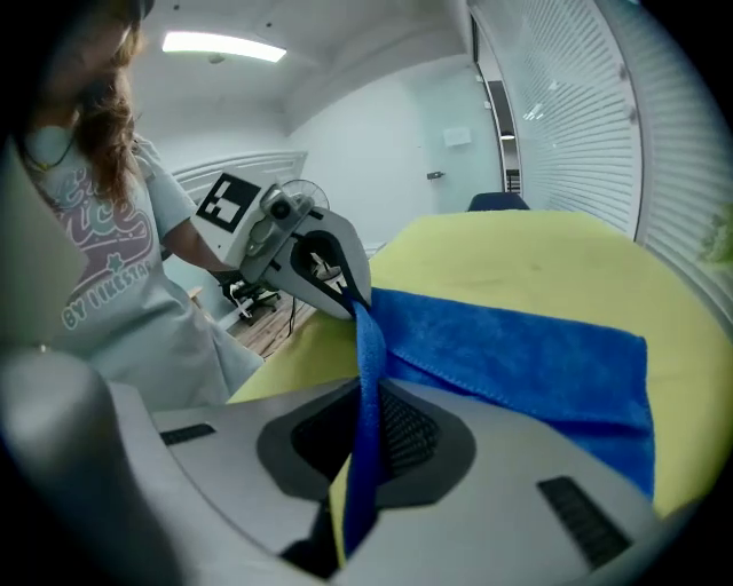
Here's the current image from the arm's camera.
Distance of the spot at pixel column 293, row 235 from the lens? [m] The spot at pixel column 293, row 235 sits about 0.159 meters away.
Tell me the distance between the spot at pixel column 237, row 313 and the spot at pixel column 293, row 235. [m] Around 2.683 meters.
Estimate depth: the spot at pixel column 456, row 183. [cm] It's about 173.0 centimeters away.
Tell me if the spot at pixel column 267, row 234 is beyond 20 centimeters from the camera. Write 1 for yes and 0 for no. 0
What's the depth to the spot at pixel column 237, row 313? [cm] About 209.9 centimeters from the camera.
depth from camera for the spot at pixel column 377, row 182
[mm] Roughly 2159 millimeters.
